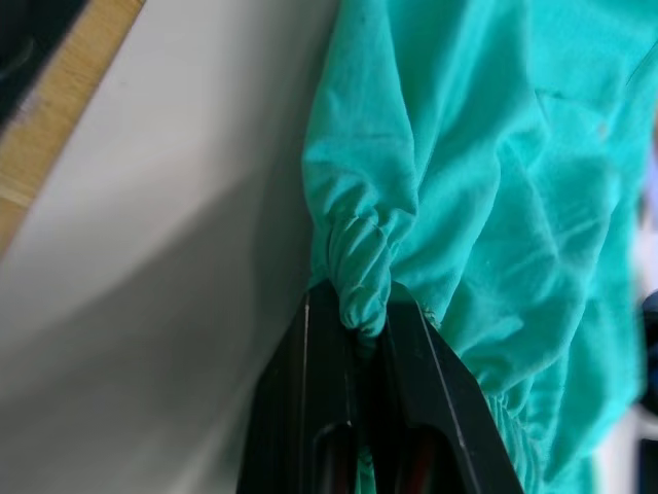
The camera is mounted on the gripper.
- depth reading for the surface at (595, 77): 16.8 centimeters.
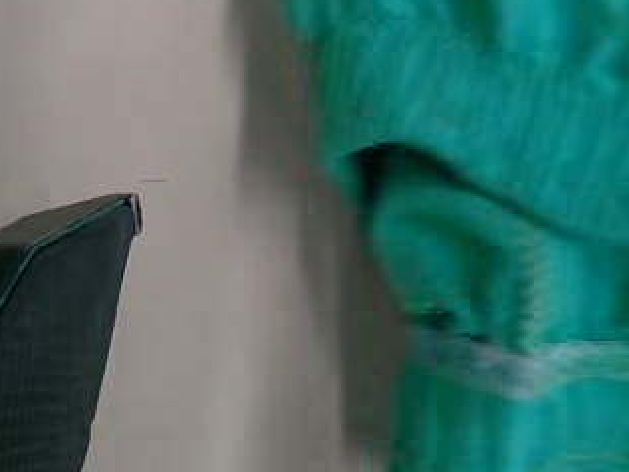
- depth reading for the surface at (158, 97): 14.3 centimeters.
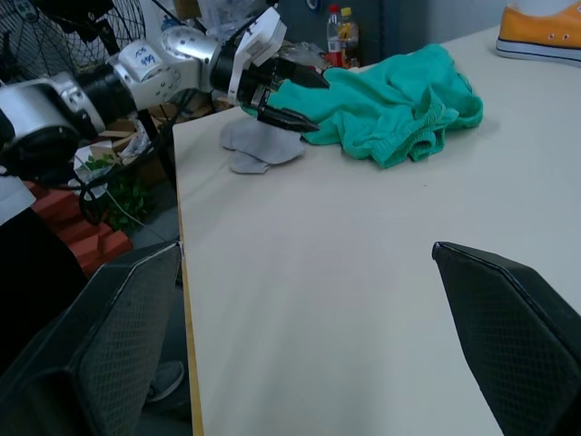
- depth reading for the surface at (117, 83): 36.7 centimeters.
